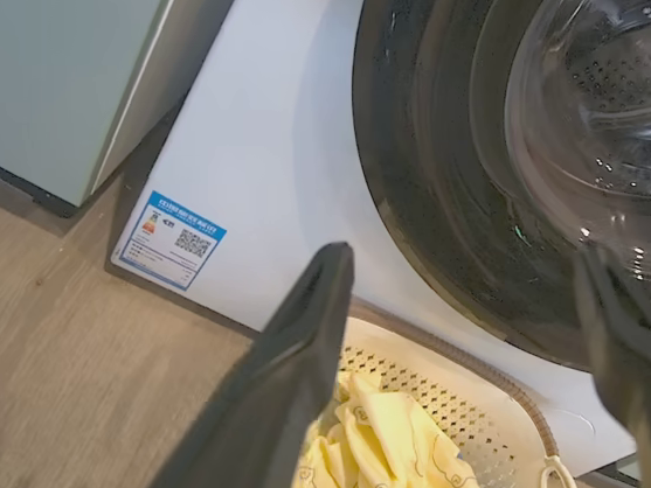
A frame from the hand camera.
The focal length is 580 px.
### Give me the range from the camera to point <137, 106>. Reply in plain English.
Roughly 47.7 centimeters.

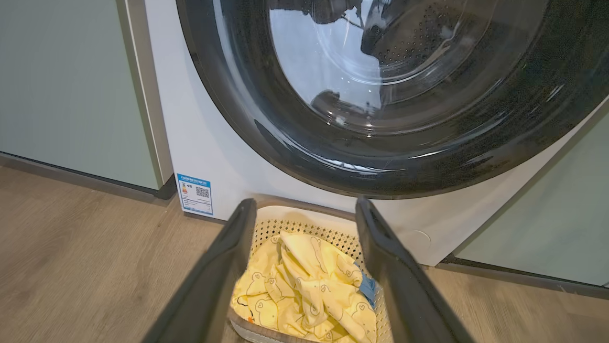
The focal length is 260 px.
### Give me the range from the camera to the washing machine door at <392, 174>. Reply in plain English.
Roughly 36.7 centimeters.

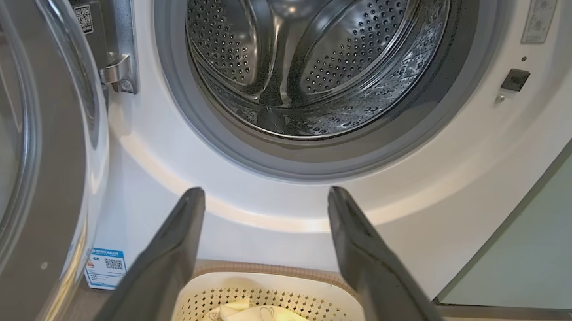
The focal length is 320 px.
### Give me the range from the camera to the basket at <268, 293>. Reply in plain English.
Roughly 50.5 centimeters.

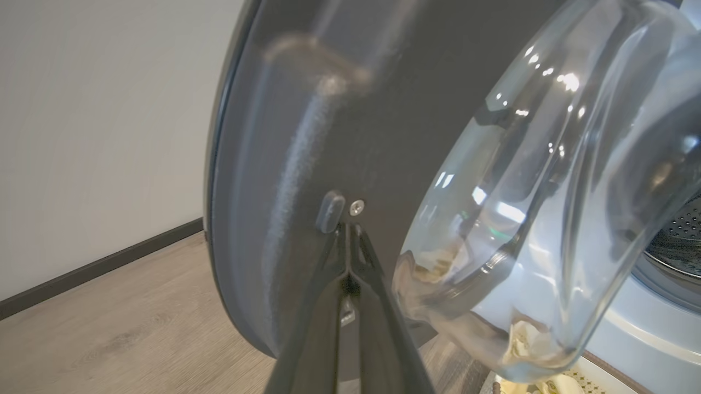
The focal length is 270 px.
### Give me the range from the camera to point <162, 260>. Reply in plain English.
Roughly 72.0 centimeters.

